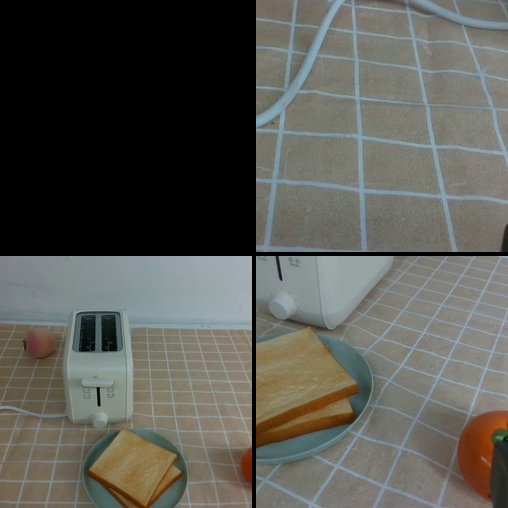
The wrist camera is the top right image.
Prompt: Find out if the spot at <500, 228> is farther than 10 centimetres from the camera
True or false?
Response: True

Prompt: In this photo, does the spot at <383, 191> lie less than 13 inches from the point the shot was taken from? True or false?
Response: True

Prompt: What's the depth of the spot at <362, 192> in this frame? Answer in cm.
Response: 25.6

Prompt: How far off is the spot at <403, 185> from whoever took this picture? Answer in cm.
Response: 26.7

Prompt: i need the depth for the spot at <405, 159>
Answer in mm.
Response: 282

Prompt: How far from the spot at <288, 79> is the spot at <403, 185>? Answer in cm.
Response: 10.8

